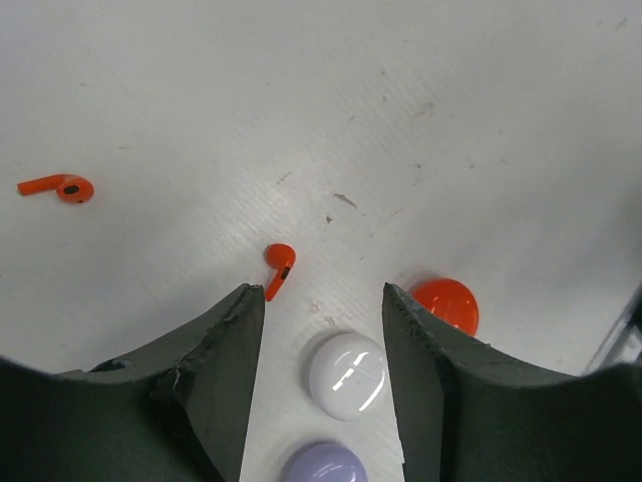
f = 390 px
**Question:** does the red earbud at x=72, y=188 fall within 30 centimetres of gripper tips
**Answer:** yes

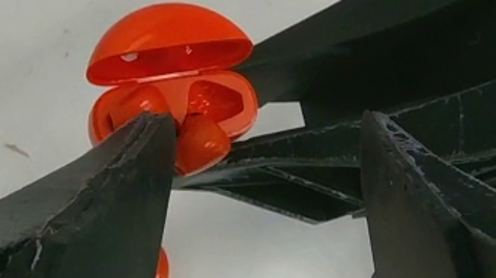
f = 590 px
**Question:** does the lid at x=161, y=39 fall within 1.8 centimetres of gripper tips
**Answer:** no

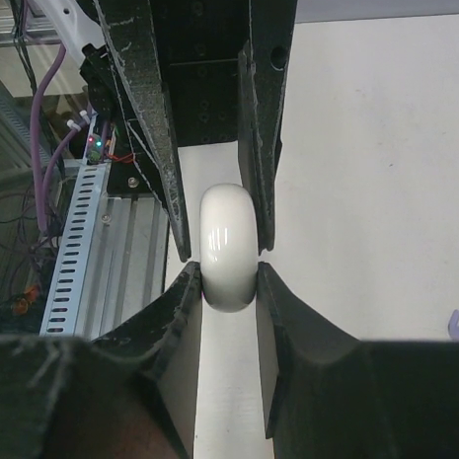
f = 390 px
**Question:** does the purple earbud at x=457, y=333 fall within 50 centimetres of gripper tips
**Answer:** yes

